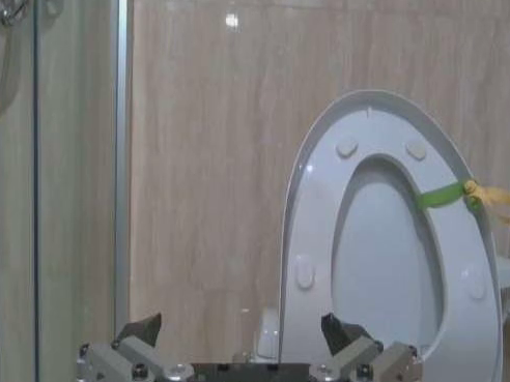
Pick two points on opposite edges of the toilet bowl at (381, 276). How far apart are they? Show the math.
True size: about 38.4 cm
Edge pixels: (281, 276), (497, 276)
Size in pixels = 497 - 281 = 216 px
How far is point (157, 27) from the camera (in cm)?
96.1
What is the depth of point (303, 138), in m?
0.960
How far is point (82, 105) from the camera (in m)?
0.795
